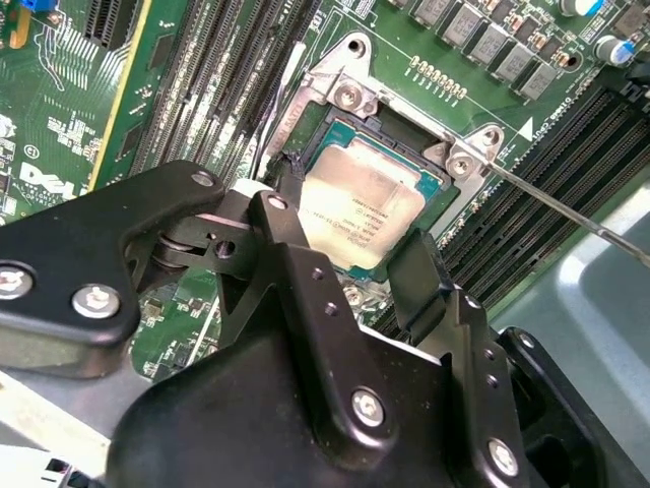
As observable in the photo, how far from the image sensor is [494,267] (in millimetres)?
170

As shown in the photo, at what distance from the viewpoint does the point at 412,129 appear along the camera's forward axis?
14.0 centimetres

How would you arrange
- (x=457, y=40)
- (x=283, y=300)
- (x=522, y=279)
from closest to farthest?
(x=283, y=300) < (x=457, y=40) < (x=522, y=279)

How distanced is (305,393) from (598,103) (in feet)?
0.44

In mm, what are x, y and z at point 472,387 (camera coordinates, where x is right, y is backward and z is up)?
(31, -82, -30)

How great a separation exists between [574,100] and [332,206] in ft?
0.29

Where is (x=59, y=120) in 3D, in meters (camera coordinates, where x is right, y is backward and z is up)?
(-0.092, -0.138, 0.042)

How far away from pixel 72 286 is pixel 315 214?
0.314ft

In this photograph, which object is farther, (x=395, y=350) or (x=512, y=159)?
(x=512, y=159)

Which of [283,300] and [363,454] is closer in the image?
[363,454]

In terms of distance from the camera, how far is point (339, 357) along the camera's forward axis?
0.229ft

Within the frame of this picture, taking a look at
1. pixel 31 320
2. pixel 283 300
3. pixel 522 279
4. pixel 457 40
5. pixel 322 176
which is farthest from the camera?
pixel 522 279

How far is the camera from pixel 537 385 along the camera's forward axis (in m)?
0.10

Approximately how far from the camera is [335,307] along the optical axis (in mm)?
82

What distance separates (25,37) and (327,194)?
10.4 cm

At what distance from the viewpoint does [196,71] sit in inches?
4.99

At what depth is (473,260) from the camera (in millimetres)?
168

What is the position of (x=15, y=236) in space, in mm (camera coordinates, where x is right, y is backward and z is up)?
(-50, -65, 1)

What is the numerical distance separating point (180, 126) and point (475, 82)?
0.10 metres

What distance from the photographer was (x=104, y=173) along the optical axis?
0.12 m

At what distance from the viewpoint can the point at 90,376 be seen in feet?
0.20

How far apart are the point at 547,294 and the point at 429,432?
12.3cm

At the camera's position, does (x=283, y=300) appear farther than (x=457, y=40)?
No
